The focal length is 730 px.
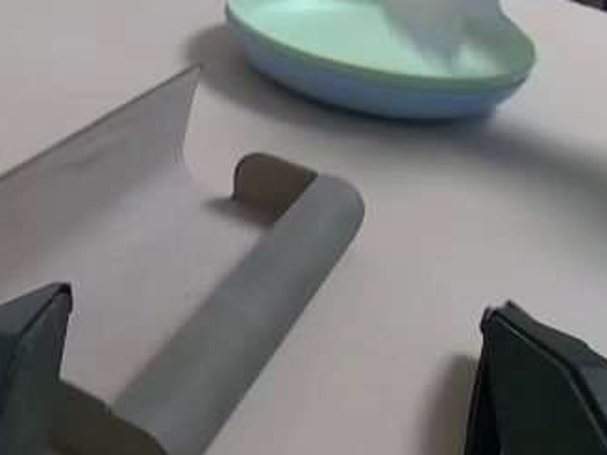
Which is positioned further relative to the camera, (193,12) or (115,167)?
(193,12)

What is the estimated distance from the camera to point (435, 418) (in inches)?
9.31

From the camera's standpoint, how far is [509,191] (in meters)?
0.382

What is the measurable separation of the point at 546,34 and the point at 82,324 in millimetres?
503

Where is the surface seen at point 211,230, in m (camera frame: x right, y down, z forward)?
(-0.038, 0.001, 0.298)

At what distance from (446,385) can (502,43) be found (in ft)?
1.038

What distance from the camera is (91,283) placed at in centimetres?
25.5

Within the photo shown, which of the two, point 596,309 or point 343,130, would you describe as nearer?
point 596,309

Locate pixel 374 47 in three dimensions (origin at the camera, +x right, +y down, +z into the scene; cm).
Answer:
(4.5, -11.8, 49.7)

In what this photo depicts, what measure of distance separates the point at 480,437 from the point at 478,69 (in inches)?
12.71

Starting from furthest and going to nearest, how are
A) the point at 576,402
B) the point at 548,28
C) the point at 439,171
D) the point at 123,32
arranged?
the point at 548,28
the point at 123,32
the point at 439,171
the point at 576,402

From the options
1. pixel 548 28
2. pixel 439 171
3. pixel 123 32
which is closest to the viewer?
pixel 439 171

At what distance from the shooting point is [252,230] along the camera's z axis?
11.94 inches

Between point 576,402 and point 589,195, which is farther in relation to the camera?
point 589,195

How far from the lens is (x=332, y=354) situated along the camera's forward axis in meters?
0.253

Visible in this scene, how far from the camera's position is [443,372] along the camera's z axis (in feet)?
0.840

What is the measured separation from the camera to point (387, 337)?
0.265 metres

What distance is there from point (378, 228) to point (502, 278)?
0.183 feet

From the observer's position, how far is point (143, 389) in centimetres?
18.6

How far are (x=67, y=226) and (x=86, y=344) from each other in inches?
1.76

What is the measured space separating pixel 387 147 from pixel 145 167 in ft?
0.507

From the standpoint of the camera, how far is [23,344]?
9.6 centimetres

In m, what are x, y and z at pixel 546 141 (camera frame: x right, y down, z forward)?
(0.139, -0.049, 0.444)
